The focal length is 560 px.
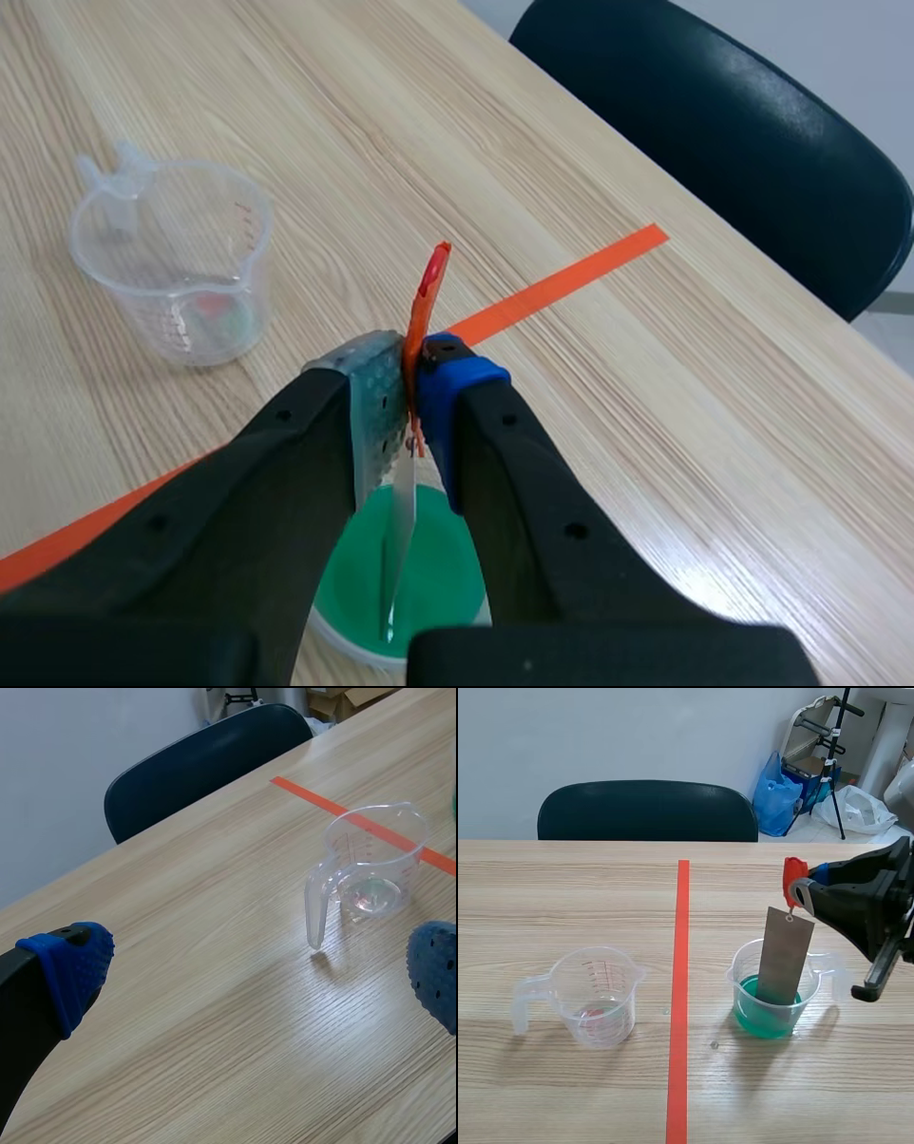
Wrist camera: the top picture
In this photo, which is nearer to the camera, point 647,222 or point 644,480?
point 644,480

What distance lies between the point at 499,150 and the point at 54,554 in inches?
16.08

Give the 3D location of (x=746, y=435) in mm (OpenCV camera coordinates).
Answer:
(179, 61, 355)

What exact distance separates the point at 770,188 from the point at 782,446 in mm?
238

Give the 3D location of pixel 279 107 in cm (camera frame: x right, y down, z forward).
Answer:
(-15.8, -19.5, 46.7)

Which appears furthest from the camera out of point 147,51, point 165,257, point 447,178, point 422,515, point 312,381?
point 147,51

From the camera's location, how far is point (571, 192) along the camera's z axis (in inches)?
18.18

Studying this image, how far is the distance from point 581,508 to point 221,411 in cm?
28.8

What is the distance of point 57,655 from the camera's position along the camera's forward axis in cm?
4.3

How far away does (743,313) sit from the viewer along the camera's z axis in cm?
41.4

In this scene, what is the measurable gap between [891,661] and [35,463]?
455mm

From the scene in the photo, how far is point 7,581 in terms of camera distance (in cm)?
25.2

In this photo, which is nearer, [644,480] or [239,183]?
[239,183]

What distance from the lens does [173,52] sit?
0.488 meters

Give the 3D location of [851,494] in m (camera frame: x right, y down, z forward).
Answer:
(0.238, 0.096, 0.341)

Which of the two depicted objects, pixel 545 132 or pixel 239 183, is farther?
pixel 545 132

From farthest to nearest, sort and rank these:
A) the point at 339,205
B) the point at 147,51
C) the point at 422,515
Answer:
the point at 147,51 > the point at 339,205 > the point at 422,515

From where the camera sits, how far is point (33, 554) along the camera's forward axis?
25.9 cm

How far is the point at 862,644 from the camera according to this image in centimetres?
29.2

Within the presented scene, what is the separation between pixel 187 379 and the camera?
1.056 feet

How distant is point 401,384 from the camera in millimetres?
128

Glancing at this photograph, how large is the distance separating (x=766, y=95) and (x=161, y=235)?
487 mm

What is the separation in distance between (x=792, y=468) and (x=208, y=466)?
14.44 inches
